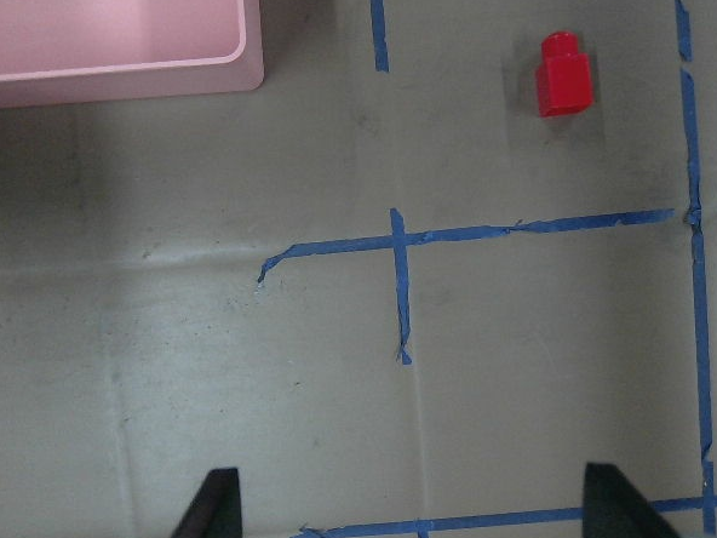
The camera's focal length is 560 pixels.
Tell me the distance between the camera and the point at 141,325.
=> 469 millimetres
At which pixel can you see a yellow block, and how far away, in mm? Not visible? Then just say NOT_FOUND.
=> NOT_FOUND
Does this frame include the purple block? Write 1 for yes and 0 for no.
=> 0
